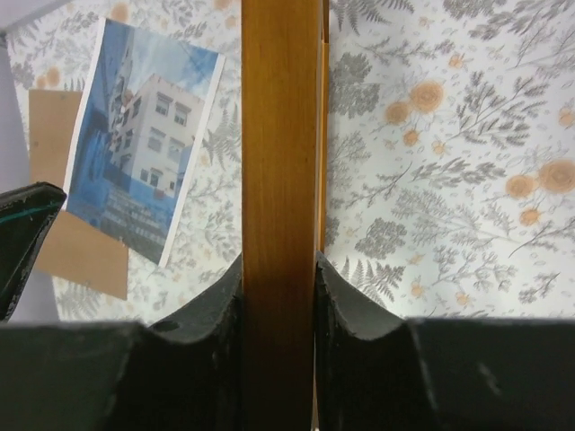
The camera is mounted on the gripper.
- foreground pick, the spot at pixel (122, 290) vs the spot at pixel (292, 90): The spot at pixel (292, 90)
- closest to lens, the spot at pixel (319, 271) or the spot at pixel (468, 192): The spot at pixel (319, 271)
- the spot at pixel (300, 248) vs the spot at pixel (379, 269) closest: The spot at pixel (300, 248)
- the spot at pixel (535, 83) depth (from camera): 410 millimetres
